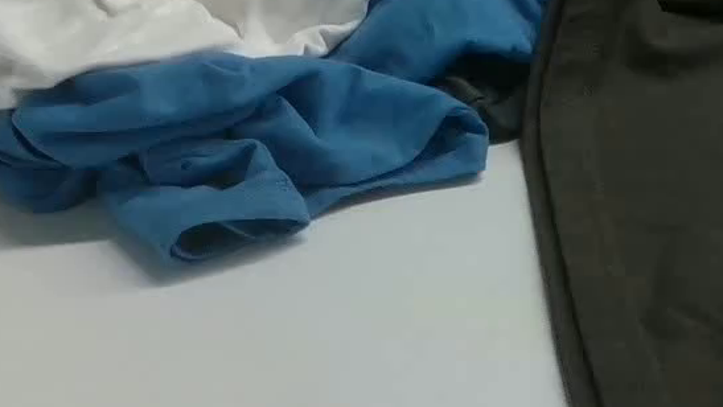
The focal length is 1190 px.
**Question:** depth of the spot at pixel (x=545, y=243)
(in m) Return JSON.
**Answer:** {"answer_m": 0.430}

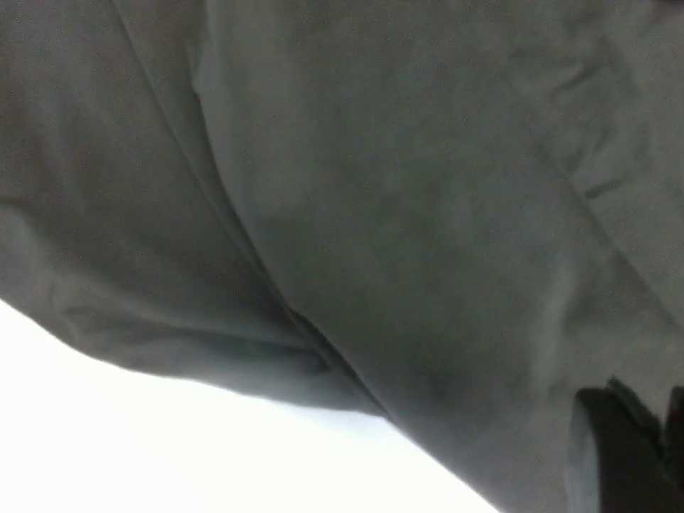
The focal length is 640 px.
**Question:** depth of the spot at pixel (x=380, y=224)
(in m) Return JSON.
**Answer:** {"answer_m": 0.267}

